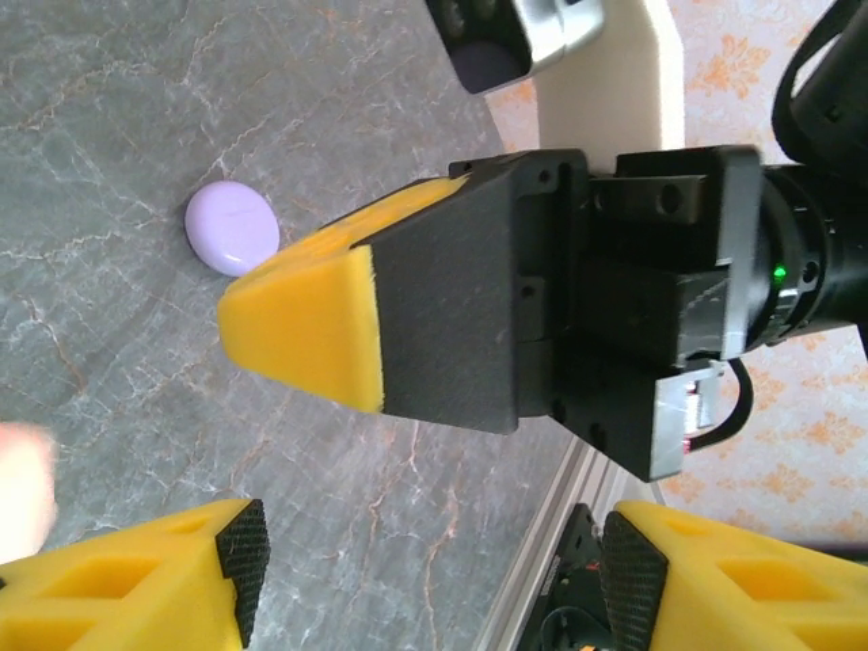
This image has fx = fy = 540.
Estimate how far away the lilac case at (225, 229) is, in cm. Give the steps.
Physical span ≈ 4.7 cm
Endpoints: (193, 250), (267, 203)
Span in pixels = √((267 - 193)² + (250 - 203)²) = 88 px
Depth = focal length × physical span / span in pixels = 540 × 4.7 / 88 = 28.8 cm
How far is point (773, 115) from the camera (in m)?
0.15
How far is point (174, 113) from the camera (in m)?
0.27
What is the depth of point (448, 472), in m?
0.40
